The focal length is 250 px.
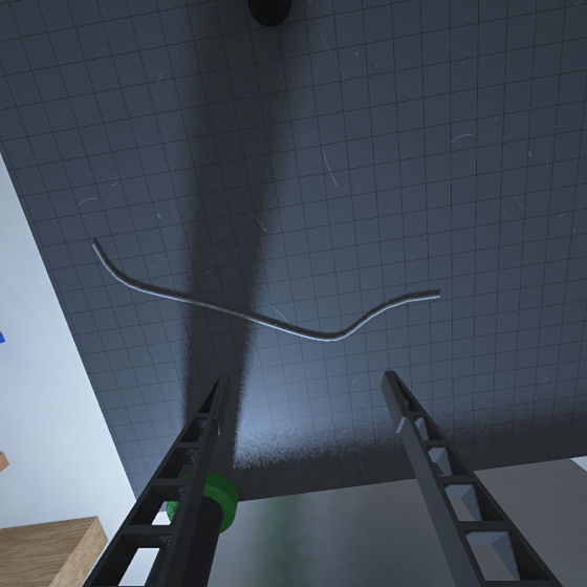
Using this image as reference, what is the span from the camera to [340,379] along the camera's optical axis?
298mm

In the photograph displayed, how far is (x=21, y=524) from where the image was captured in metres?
1.42

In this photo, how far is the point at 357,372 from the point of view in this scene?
29.6 cm

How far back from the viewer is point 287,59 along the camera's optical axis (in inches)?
8.76

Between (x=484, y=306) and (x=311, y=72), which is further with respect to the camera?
(x=484, y=306)

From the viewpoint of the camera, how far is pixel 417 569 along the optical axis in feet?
1.36

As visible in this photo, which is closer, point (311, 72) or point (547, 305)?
point (311, 72)

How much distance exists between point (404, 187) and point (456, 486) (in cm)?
24.4

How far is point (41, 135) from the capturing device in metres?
0.23

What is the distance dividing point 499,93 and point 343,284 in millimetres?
227

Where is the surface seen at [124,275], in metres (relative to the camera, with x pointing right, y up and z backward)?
(-0.183, 0.020, -0.266)

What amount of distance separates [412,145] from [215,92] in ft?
0.63

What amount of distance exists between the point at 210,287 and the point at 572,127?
0.39 metres

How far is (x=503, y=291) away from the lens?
27.4 centimetres

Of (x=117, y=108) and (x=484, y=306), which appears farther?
(x=484, y=306)

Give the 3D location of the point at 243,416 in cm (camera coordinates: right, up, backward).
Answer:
(-6.2, -15.4, -30.8)

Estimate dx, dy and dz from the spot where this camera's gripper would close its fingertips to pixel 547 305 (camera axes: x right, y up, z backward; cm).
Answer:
(28.0, 3.2, -14.8)

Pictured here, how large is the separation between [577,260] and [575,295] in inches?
1.56

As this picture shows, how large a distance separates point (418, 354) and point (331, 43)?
32.4cm

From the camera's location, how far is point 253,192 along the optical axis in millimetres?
248

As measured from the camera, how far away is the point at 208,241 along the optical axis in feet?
0.85

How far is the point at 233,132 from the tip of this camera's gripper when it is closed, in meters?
0.23

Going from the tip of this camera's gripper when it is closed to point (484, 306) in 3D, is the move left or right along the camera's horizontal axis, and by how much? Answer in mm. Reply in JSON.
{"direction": "right", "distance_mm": 209}

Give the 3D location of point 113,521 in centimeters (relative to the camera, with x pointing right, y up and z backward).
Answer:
(-103.5, -131.3, -142.0)
